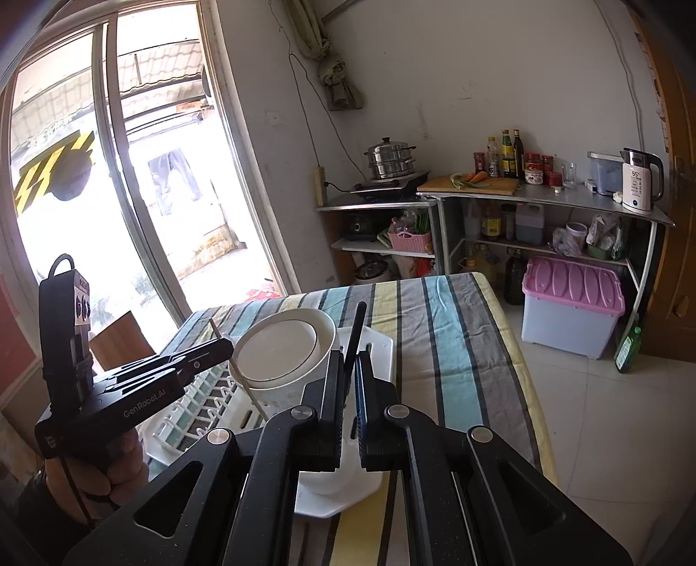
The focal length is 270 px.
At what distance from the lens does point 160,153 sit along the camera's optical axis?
213.0 cm

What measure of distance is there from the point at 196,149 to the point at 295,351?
3.192 metres

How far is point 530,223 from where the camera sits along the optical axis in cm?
108.3

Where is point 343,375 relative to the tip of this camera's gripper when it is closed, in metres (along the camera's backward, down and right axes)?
(0.025, -0.003, -0.002)

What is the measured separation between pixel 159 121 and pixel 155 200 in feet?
3.134

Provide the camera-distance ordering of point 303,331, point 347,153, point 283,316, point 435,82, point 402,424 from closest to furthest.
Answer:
point 402,424, point 303,331, point 283,316, point 435,82, point 347,153

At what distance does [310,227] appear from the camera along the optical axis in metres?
1.536

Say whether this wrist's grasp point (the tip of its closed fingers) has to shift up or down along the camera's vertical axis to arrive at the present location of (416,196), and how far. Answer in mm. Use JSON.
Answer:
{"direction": "up", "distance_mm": 490}

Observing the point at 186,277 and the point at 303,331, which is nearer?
the point at 303,331

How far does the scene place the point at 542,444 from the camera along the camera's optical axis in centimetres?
19.2

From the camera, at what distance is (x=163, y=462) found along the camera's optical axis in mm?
258

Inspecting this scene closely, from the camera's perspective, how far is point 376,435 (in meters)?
0.072

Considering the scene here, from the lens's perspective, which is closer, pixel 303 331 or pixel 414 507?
pixel 414 507

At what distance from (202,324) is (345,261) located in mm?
1248

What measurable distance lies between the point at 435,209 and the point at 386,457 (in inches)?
46.60

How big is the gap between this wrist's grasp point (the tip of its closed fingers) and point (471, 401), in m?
0.231

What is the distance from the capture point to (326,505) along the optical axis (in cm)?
19.8

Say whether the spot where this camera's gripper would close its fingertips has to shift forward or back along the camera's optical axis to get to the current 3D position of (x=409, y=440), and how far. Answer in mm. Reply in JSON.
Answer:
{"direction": "back", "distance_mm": 63}

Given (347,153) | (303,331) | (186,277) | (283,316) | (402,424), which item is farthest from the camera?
(186,277)

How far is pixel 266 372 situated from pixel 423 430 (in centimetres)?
28.6

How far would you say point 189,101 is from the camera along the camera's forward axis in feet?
6.824

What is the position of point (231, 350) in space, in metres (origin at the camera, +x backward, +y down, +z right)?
(-0.208, 0.049, -0.097)

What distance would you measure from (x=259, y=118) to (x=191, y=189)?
185.2cm

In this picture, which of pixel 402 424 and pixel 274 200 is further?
pixel 274 200

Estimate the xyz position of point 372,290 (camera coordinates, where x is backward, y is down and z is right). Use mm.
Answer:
(-548, -4, 53)

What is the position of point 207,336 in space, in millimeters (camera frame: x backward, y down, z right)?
(-555, 102, -319)

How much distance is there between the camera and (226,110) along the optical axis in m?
1.066
